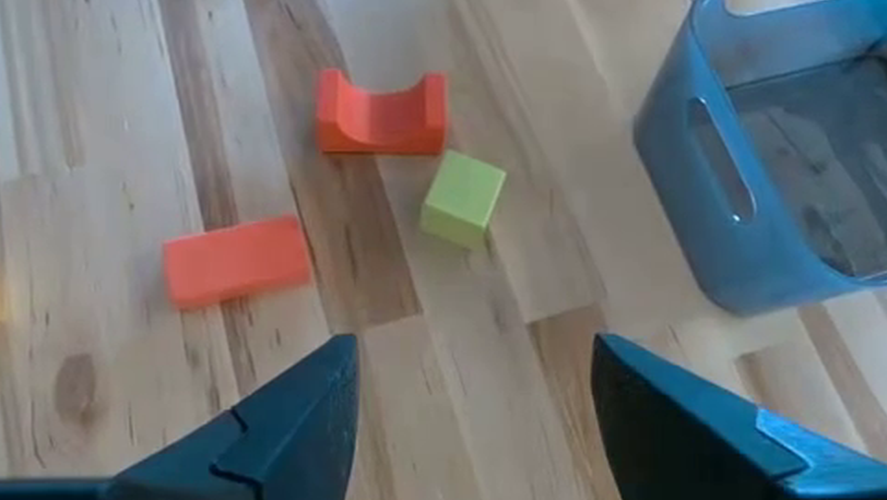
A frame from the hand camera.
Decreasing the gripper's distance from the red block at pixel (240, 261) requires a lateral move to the left.
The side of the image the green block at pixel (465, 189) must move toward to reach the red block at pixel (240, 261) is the left.
